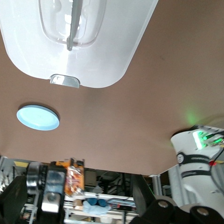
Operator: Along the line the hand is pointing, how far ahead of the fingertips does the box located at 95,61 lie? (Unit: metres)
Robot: About 0.197 metres.
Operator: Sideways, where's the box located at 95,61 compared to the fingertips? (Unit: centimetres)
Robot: 1.9 centimetres right, approximately.
